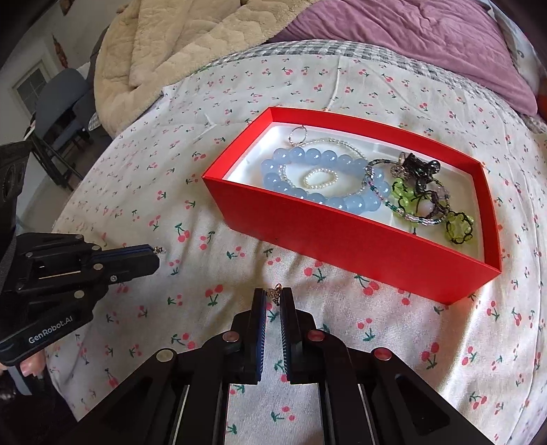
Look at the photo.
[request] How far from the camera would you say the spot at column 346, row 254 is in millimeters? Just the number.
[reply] 117
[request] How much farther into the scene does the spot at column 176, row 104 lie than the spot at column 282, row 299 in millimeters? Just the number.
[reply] 269
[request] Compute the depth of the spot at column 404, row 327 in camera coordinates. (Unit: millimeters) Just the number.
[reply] 104
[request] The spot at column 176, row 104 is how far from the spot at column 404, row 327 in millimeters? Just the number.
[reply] 508
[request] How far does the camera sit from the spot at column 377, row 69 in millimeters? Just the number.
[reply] 238
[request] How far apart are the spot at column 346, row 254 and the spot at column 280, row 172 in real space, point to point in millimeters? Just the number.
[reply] 67
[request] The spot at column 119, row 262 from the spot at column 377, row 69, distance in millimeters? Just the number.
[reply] 386
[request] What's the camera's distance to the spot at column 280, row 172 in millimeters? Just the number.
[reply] 140
